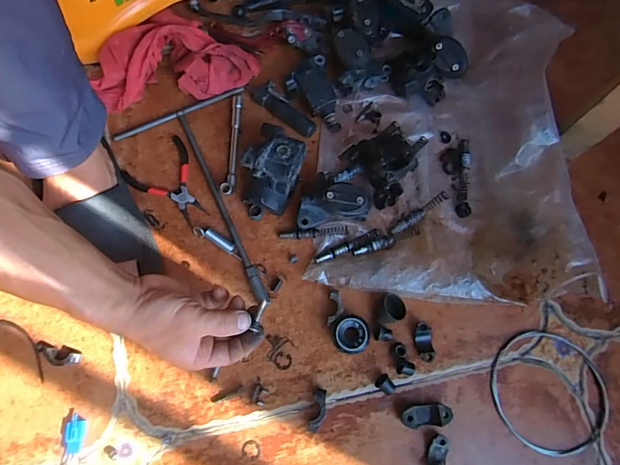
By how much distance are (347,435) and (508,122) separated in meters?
0.411

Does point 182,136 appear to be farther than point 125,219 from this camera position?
Yes

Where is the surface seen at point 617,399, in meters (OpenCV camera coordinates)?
(0.339, 0.183, 0.467)

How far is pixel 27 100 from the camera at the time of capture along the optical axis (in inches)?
10.78

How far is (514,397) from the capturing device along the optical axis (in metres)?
0.466

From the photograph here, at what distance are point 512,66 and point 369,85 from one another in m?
0.178

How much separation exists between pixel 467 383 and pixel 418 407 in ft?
0.209

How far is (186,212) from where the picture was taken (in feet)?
1.684

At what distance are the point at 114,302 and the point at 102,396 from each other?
177 millimetres

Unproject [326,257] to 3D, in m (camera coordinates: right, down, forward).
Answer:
(0.020, 0.029, 0.495)

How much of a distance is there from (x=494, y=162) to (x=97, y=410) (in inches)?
21.17

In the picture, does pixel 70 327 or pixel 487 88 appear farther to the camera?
pixel 487 88

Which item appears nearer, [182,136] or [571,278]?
[571,278]

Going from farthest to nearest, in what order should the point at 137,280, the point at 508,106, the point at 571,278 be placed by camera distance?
the point at 508,106, the point at 571,278, the point at 137,280

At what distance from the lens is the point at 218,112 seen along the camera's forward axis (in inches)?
21.80

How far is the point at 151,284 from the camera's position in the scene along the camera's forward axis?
14.86 inches

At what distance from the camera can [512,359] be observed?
1.570 ft

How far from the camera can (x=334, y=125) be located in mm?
542

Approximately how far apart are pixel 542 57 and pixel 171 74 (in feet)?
1.528

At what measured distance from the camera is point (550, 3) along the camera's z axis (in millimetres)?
582

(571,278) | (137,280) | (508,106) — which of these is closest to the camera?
(137,280)

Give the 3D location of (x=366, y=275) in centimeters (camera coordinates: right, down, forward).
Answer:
(6.4, 4.8, 48.0)

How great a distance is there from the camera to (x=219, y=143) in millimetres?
544
